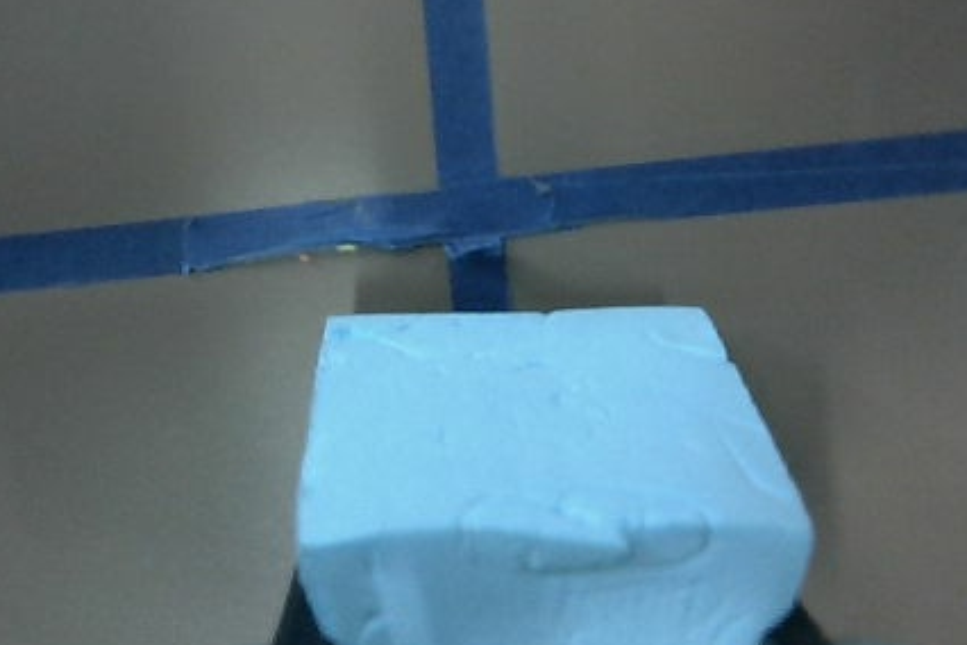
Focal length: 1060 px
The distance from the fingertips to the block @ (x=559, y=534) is 4.7 centimeters.
